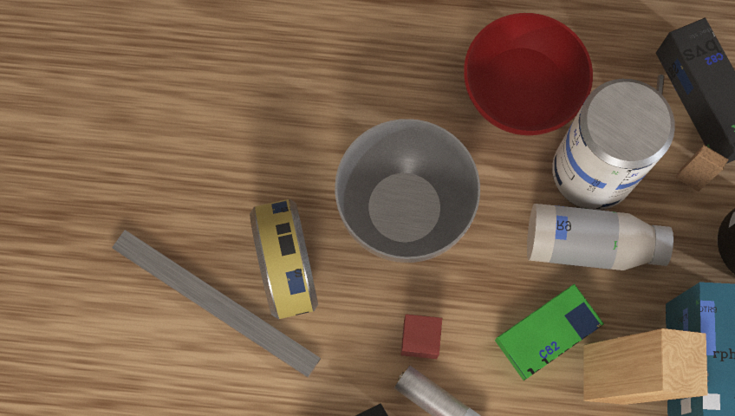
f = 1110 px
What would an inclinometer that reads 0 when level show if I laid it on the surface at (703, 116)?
90°
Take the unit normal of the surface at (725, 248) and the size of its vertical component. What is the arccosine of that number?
90°
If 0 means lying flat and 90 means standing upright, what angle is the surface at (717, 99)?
0°
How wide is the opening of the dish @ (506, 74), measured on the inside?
10 cm
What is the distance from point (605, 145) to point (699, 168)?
12 cm
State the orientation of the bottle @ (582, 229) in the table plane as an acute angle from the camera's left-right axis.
6°
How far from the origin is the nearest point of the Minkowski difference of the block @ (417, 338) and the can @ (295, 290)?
7 cm
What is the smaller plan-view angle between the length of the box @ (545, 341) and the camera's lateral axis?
34°
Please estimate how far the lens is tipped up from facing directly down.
15°
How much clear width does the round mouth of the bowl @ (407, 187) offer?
10 cm
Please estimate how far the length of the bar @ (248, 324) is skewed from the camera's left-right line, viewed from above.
33°
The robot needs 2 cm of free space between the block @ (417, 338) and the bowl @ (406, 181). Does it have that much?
yes
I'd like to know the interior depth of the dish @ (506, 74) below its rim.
3 cm
